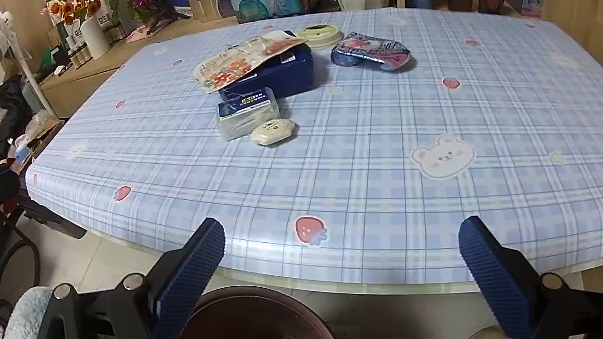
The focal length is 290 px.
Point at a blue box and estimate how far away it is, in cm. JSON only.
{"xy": [288, 74], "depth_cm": 38.1}
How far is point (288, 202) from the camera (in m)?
0.27
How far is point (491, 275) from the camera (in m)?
0.08
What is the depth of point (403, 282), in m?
0.21
